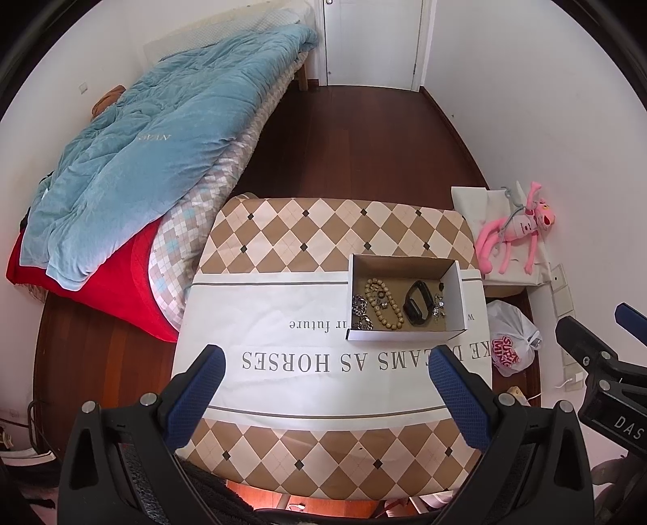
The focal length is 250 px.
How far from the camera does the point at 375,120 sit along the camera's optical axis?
146.7 cm

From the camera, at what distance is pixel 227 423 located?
1.071ft

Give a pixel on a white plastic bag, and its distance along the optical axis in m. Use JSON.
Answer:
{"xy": [514, 335], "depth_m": 0.627}

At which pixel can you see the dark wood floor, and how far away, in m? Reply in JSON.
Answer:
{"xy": [364, 141], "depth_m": 1.336}

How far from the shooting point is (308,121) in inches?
57.57

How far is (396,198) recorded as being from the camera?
1122 mm

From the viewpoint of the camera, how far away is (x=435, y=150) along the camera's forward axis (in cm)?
130.8

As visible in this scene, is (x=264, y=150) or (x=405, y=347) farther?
(x=264, y=150)

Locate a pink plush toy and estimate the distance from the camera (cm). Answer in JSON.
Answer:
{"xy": [522, 229], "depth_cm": 67.9}

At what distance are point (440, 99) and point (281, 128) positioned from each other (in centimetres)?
125.6

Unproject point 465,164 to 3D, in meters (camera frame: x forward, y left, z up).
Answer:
(1.254, -0.868, 0.679)

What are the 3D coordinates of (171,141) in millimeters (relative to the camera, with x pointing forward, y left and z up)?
(432, 355, 308)

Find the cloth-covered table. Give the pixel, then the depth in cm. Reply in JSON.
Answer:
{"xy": [284, 316], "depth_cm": 41.0}

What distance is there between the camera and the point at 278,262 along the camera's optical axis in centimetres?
45.8

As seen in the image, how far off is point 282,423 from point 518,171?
1.211 meters

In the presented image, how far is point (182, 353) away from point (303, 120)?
5.327 ft

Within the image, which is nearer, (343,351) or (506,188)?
(343,351)

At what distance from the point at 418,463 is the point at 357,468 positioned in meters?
0.099

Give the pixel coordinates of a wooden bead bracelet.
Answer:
[384, 308]

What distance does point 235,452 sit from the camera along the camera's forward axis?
304mm

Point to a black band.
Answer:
[415, 306]

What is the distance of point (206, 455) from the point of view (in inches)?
11.66

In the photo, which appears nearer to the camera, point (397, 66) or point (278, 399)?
point (278, 399)
